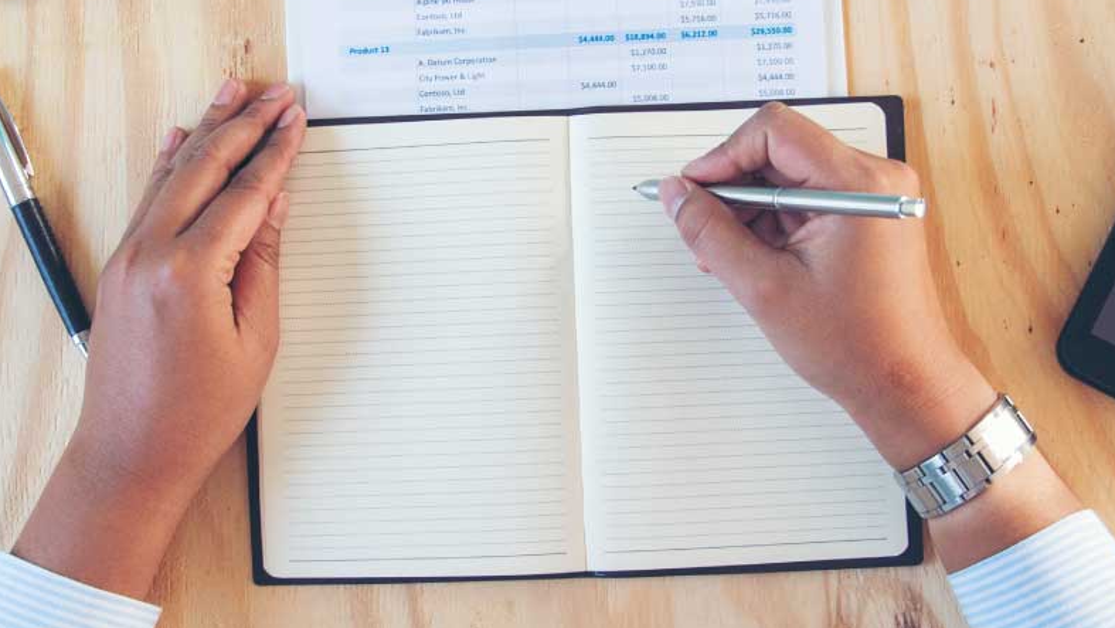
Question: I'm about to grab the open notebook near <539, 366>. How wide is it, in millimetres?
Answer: That'd be about 256 mm.

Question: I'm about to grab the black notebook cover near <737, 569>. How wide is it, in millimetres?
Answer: That'd be about 323 mm.

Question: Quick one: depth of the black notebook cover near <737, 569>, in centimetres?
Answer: Depth: 58.4 cm.

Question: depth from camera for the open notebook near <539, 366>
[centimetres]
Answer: Looks like 59.4 cm.

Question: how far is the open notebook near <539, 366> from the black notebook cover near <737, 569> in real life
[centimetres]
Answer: 11.4 cm

